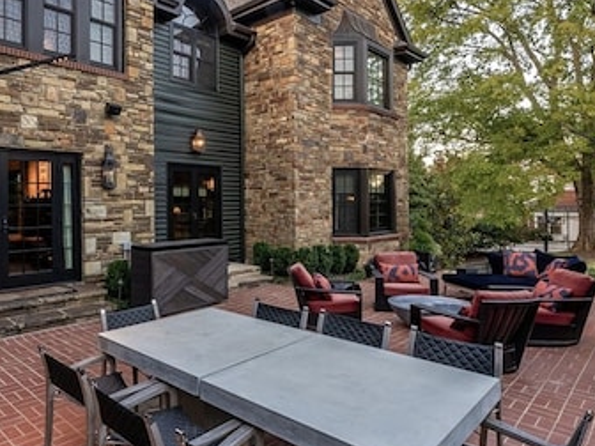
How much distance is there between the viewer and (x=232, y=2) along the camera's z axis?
11079 millimetres

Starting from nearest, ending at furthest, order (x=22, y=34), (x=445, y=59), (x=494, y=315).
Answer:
1. (x=494, y=315)
2. (x=22, y=34)
3. (x=445, y=59)

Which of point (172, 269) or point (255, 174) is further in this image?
point (255, 174)

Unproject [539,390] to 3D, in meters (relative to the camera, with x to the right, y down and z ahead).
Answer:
(2.27, 1.61, 4.91)

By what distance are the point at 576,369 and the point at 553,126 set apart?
31.5ft

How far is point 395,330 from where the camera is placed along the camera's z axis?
6.84 metres

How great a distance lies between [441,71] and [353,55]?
5728mm

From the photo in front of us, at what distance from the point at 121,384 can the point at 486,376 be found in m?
2.40

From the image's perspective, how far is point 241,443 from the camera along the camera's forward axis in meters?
2.26

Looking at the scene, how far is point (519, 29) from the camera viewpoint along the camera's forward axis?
14.1 meters

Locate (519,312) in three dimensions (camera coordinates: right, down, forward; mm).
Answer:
(2228, 905, 5170)

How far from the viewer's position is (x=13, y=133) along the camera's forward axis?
236 inches

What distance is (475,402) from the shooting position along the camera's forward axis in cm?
242

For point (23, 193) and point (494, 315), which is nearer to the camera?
point (494, 315)

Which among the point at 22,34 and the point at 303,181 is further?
the point at 303,181

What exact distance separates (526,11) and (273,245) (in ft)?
34.6

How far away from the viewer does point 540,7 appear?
13254mm

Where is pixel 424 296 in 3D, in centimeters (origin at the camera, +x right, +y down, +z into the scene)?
(177, 106, 708)

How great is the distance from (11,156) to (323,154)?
22.3ft

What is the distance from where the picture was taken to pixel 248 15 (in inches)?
408

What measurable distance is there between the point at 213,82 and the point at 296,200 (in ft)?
11.3

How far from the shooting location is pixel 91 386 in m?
2.42

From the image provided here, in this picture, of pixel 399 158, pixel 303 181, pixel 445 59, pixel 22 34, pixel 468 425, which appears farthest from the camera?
pixel 445 59
